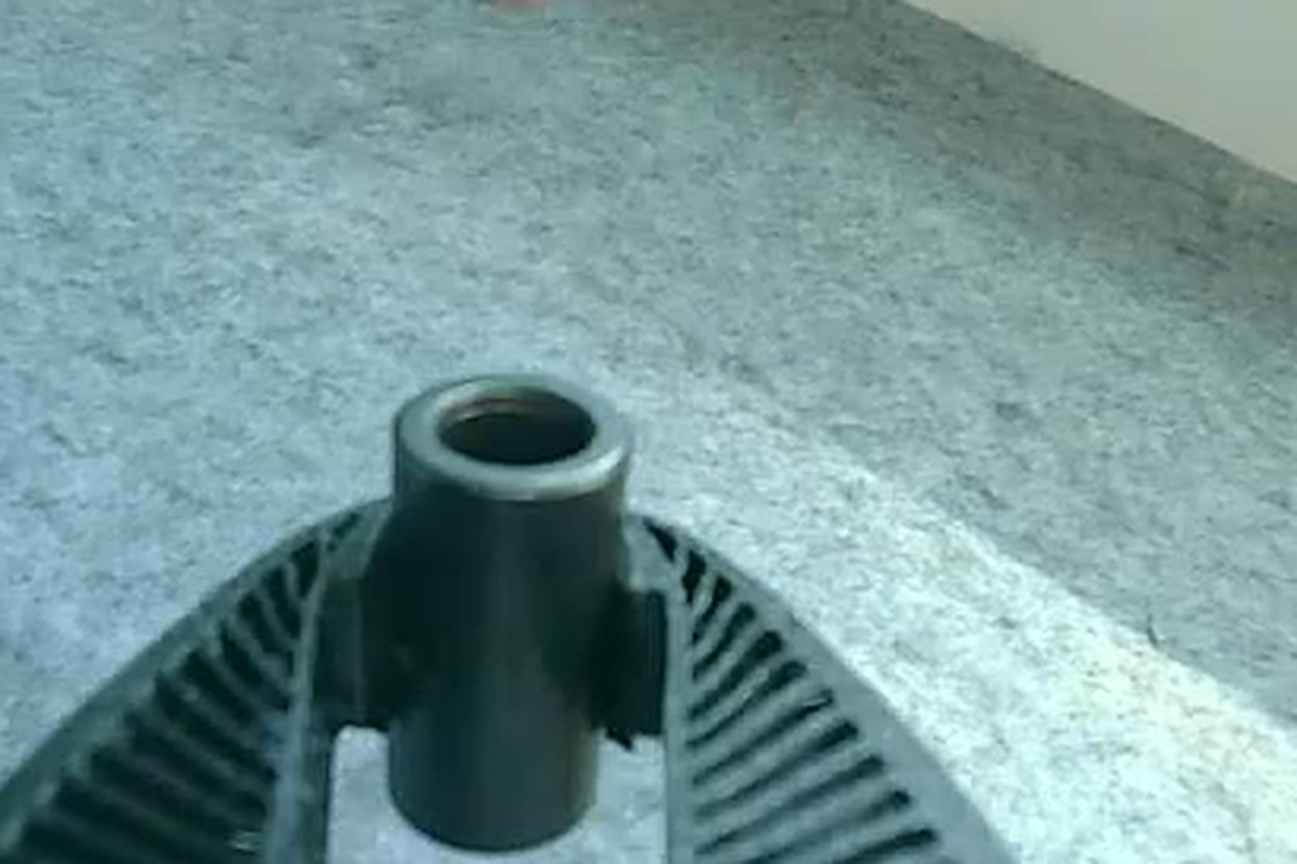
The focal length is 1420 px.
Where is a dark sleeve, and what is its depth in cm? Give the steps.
Pixel: (495, 628)
Opposite edges: (501, 378), (501, 849)
Span in the image = 849 - 378 = 471 px
Physical span ~ 3.7 cm
Depth = focal length * physical span / span in the image = 1420 * 3.7 / 471 = 11.2 cm
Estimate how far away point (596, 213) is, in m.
0.371
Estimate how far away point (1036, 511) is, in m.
0.310
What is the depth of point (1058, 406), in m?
0.340
